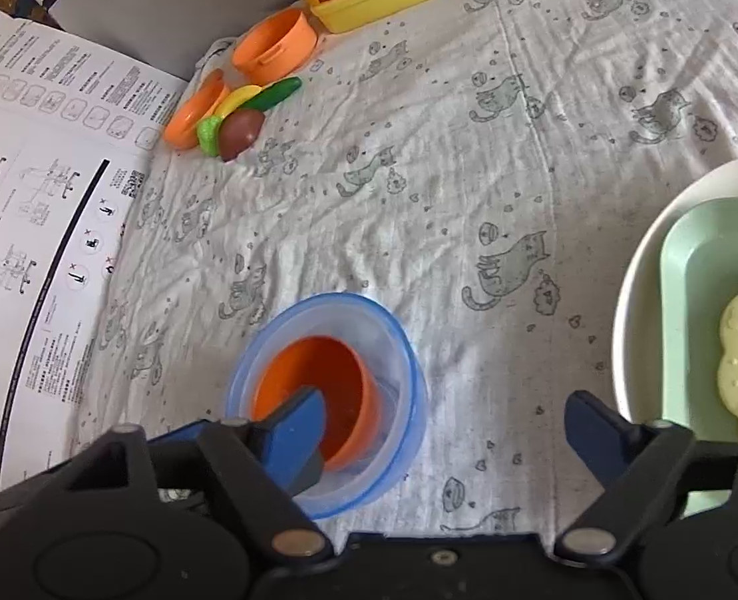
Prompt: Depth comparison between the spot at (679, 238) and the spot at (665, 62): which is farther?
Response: the spot at (665, 62)

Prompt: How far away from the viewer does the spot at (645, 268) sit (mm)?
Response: 184 millimeters

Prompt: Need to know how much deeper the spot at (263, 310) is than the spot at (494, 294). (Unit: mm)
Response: 81 millimeters

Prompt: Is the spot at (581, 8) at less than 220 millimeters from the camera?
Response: no

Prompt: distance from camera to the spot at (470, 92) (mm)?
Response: 316 millimeters

